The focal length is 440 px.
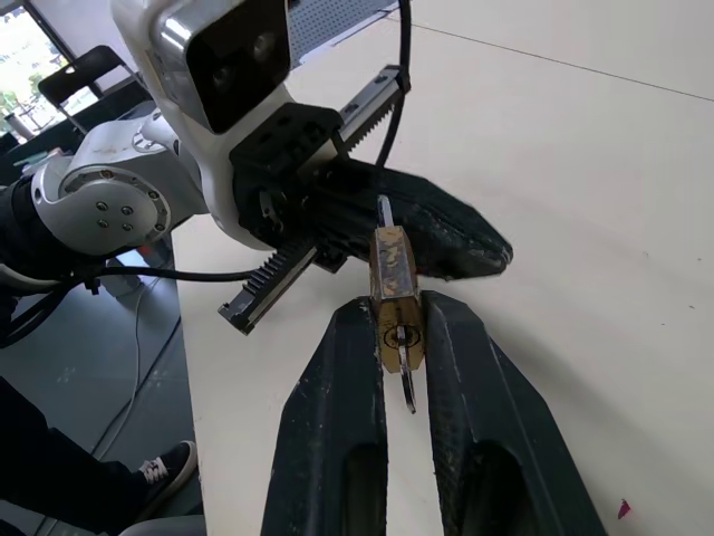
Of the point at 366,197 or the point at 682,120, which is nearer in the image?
the point at 366,197

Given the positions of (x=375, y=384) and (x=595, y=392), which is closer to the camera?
(x=375, y=384)

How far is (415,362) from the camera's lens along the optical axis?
99 mm

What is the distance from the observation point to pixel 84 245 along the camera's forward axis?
234mm

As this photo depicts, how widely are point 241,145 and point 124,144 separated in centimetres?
9.0

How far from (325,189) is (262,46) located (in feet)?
0.169

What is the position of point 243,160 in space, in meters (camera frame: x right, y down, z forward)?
(-0.040, -0.039, 0.158)

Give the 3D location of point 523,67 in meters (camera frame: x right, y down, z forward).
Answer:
(0.147, -0.173, 0.378)

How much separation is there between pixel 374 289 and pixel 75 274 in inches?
8.90

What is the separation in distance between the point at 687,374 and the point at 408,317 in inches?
6.00

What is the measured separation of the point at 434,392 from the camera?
74 millimetres

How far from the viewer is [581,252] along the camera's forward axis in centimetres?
23.2

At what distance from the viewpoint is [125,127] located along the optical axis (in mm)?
229

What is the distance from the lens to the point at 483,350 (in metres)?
0.072

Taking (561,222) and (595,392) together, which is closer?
(595,392)

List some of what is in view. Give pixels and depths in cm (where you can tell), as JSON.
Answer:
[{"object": "padlock", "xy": [393, 293], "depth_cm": 9.2}, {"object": "key", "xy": [406, 386]}]

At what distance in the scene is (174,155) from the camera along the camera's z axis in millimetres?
205

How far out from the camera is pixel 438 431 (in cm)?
6.9
